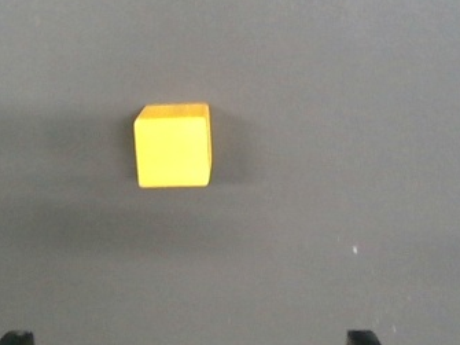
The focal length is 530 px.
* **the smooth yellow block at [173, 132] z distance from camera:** 364 millimeters
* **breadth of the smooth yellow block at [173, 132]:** 52 millimeters
